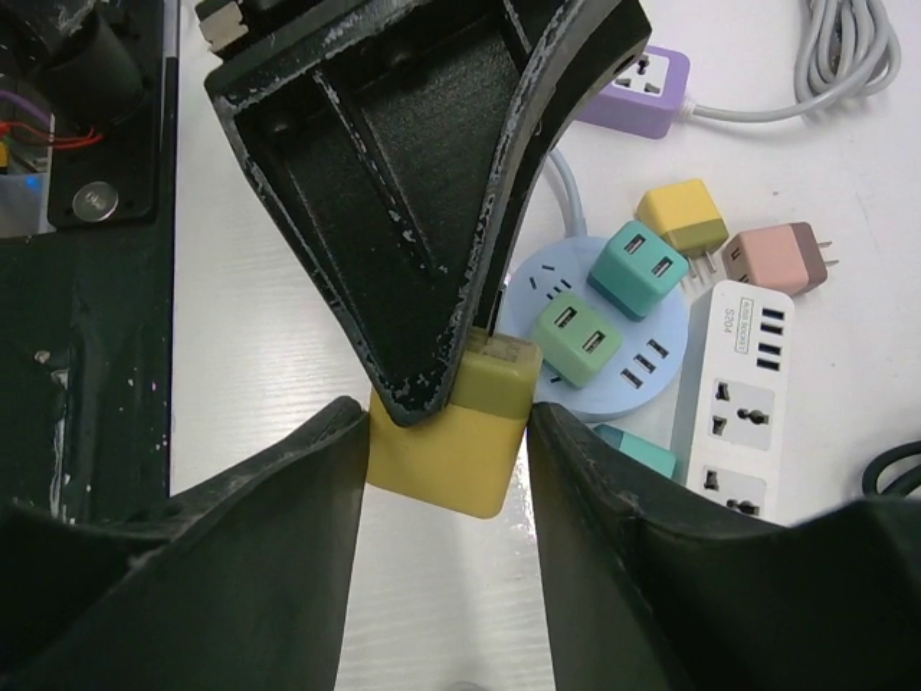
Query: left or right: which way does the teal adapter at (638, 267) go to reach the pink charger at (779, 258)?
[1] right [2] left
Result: [1]
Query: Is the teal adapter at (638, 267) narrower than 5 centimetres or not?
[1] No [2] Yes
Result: [2]
